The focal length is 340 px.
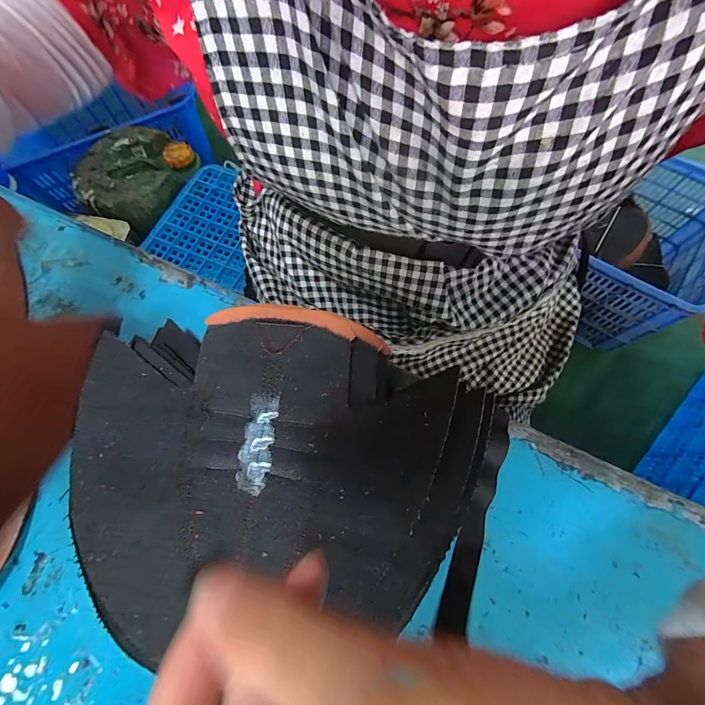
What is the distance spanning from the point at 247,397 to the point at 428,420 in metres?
0.10

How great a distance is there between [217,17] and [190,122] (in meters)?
1.05

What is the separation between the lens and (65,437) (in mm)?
173

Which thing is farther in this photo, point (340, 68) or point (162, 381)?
point (162, 381)

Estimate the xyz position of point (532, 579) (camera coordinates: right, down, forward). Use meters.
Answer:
(0.101, 0.128, 0.190)

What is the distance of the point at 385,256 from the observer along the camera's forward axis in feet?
0.83

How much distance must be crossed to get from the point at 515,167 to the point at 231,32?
136 millimetres

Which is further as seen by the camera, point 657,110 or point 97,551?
point 97,551

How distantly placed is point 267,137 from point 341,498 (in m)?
0.19

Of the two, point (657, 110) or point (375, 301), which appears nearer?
point (657, 110)

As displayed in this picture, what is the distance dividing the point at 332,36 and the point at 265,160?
0.225ft

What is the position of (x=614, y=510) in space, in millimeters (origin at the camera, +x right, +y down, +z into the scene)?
(155, 93, 199)

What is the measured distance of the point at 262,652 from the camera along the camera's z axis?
7.3cm

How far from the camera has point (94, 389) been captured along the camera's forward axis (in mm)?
187

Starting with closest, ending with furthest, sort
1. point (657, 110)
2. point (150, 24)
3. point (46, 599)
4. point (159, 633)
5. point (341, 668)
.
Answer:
1. point (341, 668)
2. point (657, 110)
3. point (159, 633)
4. point (46, 599)
5. point (150, 24)

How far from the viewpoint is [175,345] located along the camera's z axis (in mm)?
225

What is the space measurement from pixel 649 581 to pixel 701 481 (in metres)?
0.78

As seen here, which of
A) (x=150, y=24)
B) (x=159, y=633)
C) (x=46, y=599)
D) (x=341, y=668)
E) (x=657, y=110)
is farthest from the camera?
(x=150, y=24)

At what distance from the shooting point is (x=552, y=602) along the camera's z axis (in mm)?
186

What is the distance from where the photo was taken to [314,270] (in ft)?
1.01

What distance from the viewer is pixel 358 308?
0.33 meters

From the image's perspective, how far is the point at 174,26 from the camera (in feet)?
0.53

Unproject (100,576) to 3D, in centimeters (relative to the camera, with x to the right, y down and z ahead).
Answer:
(-11.5, 10.3, 15.4)
